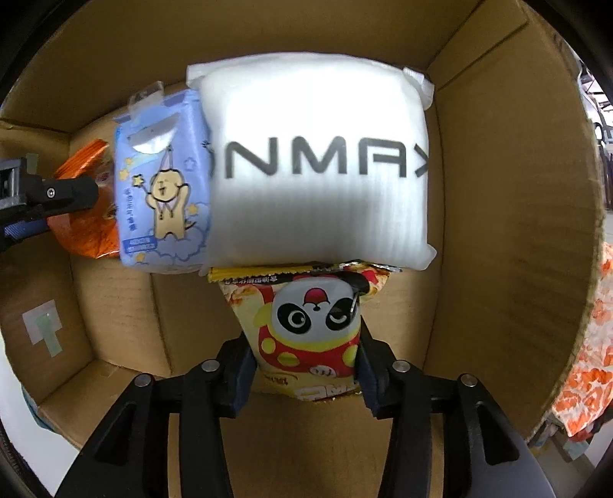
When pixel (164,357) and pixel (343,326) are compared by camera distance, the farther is pixel (164,357).
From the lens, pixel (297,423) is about 5.2 in away.
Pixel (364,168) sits 2.9 in from the camera.
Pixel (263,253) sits 3.3 in from the camera.
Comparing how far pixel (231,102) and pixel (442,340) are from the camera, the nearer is pixel (231,102).
